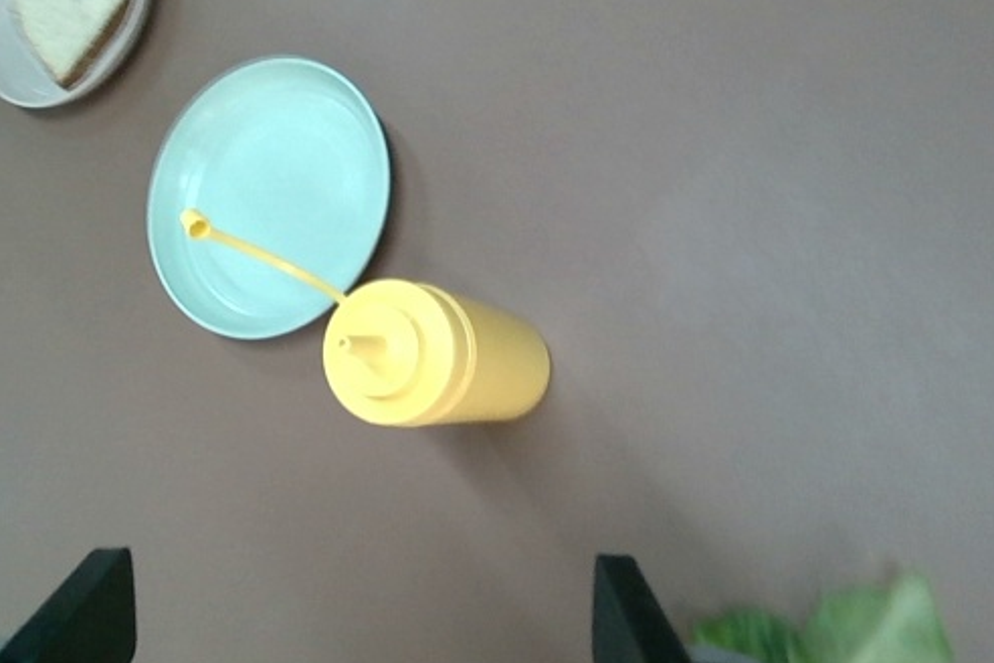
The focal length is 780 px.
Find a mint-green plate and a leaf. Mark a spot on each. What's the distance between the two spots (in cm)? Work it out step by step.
Mint-green plate: pixel (277, 152), depth ≈ 56.2 cm
Leaf: pixel (873, 639), depth ≈ 36.6 cm
Gap across the image ≈ 41.3 cm
Depth gap = 56.2 − 36.6 = 19.6 cm
Distance = √(gap across the image² + depth gap²) = √(41.3² + 19.6²) = 45.7 cm
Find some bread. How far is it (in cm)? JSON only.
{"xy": [69, 7], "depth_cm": 66.5}
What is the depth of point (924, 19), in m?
0.41
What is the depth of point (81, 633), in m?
0.13
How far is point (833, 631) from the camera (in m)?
0.38
